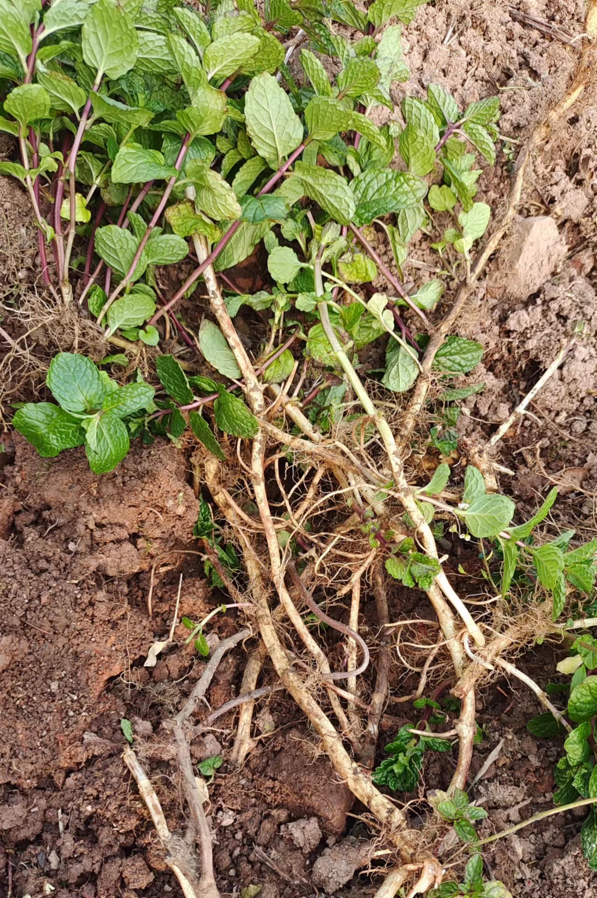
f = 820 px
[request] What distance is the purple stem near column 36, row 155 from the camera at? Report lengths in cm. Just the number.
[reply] 35.3
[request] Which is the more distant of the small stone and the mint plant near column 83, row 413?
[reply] small stone
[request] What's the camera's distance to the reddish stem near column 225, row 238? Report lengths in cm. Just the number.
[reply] 37.5
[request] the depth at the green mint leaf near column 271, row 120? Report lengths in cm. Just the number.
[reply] 35.5
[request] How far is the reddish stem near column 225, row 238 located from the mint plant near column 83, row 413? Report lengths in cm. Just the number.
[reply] 10.4
